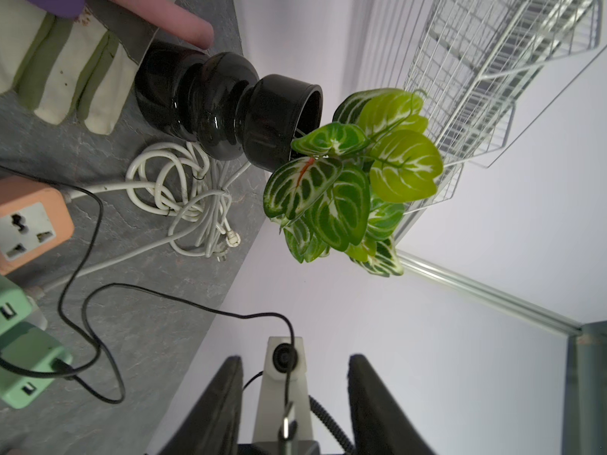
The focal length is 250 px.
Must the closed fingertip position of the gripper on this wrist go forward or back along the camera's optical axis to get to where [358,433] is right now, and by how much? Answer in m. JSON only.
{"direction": "back", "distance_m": 0.028}

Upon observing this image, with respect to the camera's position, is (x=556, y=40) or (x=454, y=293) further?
(x=454, y=293)

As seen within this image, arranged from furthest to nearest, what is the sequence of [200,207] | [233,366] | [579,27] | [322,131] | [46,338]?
1. [200,207]
2. [579,27]
3. [46,338]
4. [322,131]
5. [233,366]

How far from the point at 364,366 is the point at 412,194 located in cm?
9.6

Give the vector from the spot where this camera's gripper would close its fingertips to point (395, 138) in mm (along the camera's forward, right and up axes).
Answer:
(51, 56, 97)

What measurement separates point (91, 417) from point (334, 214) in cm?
46.6

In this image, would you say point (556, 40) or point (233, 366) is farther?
point (556, 40)

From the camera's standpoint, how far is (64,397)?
11.84 inches

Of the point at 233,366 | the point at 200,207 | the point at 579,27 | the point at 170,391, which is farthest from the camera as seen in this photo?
the point at 170,391

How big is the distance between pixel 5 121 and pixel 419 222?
70.8cm

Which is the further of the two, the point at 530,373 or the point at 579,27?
the point at 530,373

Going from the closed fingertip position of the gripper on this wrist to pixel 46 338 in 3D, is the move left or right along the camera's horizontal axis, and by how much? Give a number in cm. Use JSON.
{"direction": "left", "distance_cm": 19.9}

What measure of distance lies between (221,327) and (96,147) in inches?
23.15

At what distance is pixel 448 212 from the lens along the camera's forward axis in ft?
1.935

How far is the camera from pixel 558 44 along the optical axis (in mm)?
275

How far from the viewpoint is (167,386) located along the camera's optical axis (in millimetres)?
557

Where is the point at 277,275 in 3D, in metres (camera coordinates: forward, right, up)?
(0.802, -0.084, -0.141)

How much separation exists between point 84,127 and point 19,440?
32.5 centimetres

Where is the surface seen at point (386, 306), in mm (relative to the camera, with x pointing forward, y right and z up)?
(782, 245, -222)

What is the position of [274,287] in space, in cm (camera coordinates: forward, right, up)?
(78.8, -9.3, -17.2)

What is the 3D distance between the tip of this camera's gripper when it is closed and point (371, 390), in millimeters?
35

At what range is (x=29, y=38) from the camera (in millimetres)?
159

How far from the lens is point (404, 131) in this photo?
5.63 inches

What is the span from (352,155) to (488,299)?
32.53 inches

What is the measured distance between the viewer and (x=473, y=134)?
0.395 metres

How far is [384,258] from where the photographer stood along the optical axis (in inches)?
8.42

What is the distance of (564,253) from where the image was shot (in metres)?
0.550
